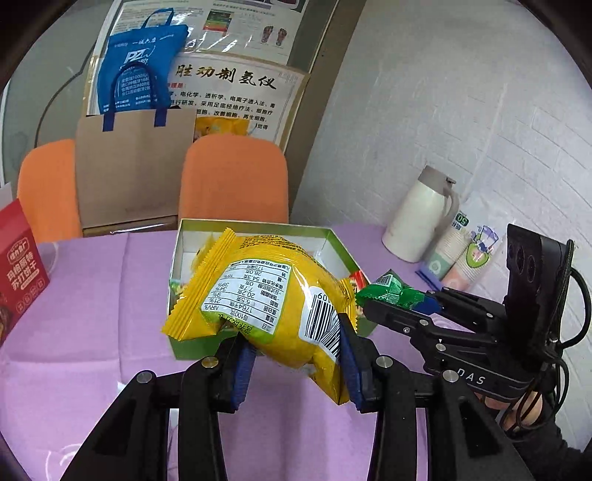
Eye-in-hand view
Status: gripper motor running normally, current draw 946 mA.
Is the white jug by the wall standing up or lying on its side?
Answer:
The white jug is standing upright.
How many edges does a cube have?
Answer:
Twelve edges
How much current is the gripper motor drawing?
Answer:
The gripper motor is drawing 946 mA.
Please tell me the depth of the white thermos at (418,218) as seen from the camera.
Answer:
Roughly 50.9 centimetres.
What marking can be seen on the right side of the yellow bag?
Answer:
A black-and-white barcode
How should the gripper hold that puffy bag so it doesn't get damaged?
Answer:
Squeeze it gently, just firmly enough to keep it from slipping, so it doesn't burst or crush what's inside.
